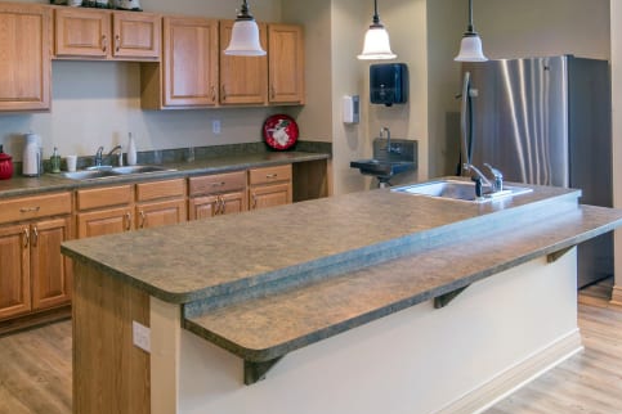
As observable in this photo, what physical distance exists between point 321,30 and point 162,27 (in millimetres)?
1494

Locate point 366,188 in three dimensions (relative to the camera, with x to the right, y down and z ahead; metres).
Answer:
(0.46, -0.16, 6.25)

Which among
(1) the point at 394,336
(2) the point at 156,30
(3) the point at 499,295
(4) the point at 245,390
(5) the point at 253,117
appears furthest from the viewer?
(5) the point at 253,117

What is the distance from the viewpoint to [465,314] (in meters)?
3.21

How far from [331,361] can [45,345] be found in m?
2.23

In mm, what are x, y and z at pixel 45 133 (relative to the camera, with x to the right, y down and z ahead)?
(-1878, -526, 4779)

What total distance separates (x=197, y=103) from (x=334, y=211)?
252 centimetres

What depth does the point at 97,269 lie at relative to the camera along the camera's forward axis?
224 centimetres

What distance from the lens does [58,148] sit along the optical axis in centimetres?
486

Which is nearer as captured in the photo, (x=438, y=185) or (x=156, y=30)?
(x=438, y=185)

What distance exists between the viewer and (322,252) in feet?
8.15

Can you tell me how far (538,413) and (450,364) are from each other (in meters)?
0.55

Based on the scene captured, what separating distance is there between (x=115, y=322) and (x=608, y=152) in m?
4.29

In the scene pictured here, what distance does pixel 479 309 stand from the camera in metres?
3.32

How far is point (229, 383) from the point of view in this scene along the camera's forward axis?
2.11m

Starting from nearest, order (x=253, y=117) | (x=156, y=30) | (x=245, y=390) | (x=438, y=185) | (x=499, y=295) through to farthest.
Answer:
(x=245, y=390) → (x=499, y=295) → (x=438, y=185) → (x=156, y=30) → (x=253, y=117)

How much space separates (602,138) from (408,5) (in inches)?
70.8

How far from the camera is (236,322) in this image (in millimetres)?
1957

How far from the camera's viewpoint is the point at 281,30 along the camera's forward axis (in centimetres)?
600

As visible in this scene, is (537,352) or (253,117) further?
(253,117)

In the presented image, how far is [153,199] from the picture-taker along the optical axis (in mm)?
4788

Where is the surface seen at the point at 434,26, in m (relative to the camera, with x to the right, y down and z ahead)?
(0.97, -1.46, 5.91)
